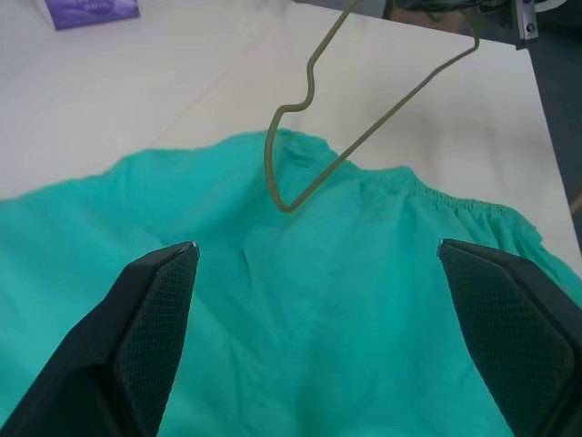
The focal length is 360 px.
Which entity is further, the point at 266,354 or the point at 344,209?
the point at 344,209

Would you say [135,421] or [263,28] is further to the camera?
[263,28]

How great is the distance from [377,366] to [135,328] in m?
0.157

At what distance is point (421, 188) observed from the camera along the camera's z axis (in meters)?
0.277

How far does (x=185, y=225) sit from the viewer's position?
0.791 ft

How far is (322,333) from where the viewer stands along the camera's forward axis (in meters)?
0.200

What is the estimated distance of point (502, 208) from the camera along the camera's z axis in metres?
0.263

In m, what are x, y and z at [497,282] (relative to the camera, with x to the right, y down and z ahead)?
(0.044, 0.013, 0.076)

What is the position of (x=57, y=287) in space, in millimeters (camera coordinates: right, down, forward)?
(-137, 38, 208)

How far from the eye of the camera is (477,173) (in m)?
0.332

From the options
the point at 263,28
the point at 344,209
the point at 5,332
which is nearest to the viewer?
the point at 5,332

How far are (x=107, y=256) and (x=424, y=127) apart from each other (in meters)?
0.321

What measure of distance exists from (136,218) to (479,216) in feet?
0.806

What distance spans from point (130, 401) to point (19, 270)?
0.206 m

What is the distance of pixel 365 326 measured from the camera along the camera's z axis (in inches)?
7.98

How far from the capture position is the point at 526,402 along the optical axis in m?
0.067

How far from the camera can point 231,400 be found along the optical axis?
176 millimetres
